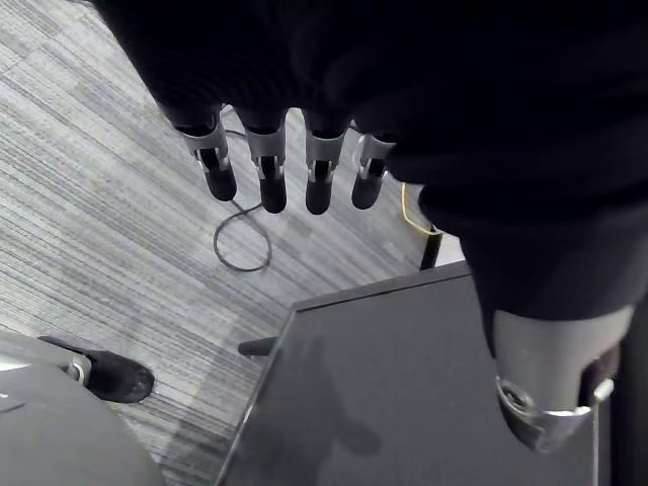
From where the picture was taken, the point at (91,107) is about 583 millimeters away.
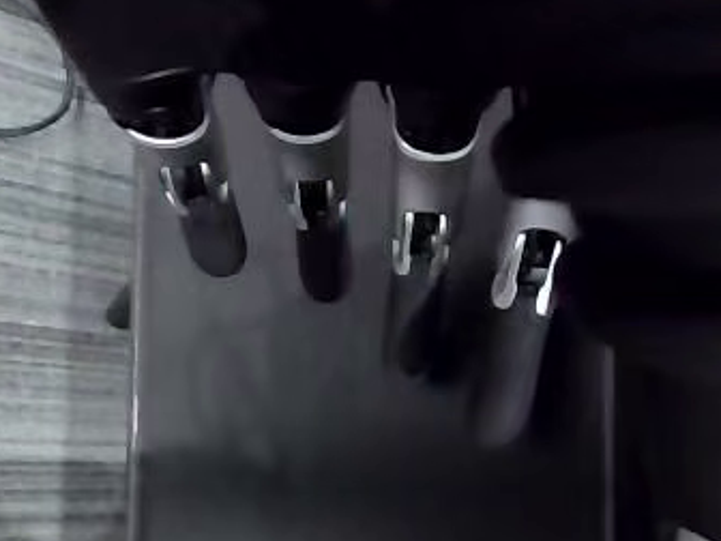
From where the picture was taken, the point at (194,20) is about 78 millimeters away.
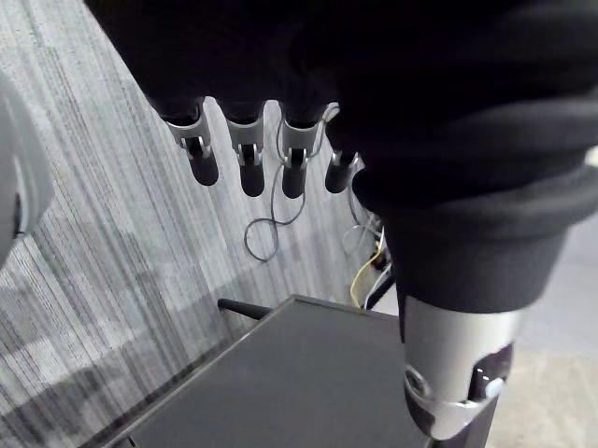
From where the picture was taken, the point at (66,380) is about 520 millimeters away.
